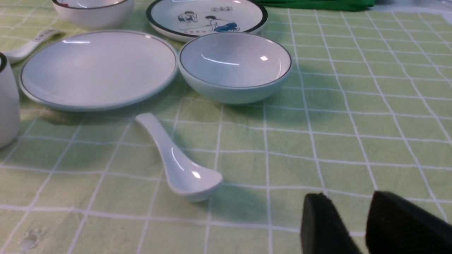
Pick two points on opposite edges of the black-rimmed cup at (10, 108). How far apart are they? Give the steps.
Actual size: about 7.6 cm
Edges: (10, 65), (10, 143)
Size in pixels = 143 - 65 = 78 px
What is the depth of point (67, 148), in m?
0.311
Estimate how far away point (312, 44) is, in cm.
49.6
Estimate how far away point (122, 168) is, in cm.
29.4
